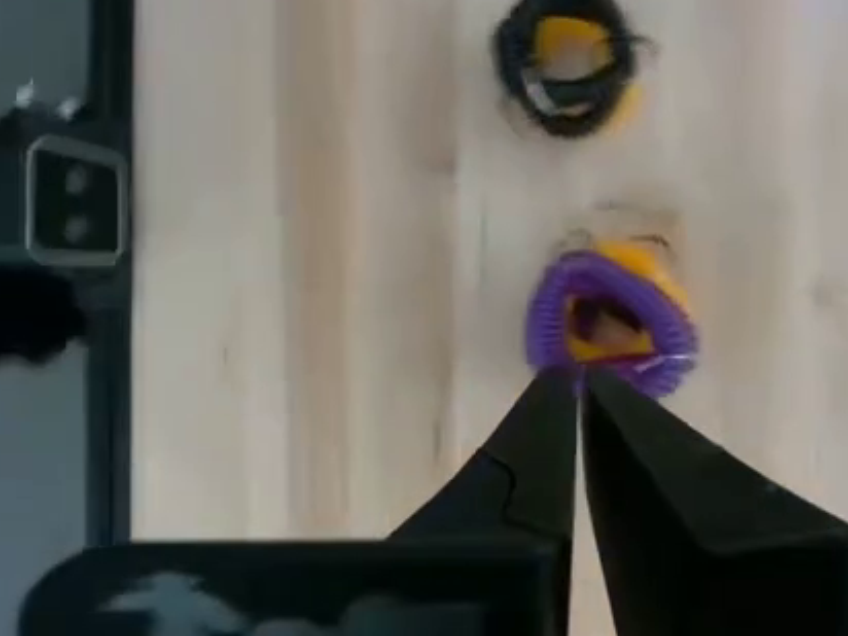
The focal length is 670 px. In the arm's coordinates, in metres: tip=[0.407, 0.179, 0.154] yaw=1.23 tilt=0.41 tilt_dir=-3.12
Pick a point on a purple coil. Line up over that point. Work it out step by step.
Purple coil: at (583, 276)
Going straight down, the gripper lands at: (612, 348)
Gap right in the picture ≈ -0.010 m
Gap up in the picture ≈ 0.026 m
Picture right, in the arm's axes = (cos(yaw), sin(yaw)) = (cos(1.23), sin(1.23)) = (0.334, 0.942)
Picture up, in the arm's axes = (-sin(yaw), cos(yaw)) = (-0.942, 0.334)
Move = gap right · picture right + gap up · picture up = -0.010 · (0.334, 0.942) + 0.026 · (-0.942, 0.334) = (-0.028, -0.001) m
Goal = tip + move = (0.407, 0.179) + (-0.028, -0.001) = (0.379, 0.178) m
Distance to move = √((-0.028)² + (-0.001)²) = 0.028 m
Lined up before the move (within 0.02 m)? 0.028 ≥ 0.02, so no
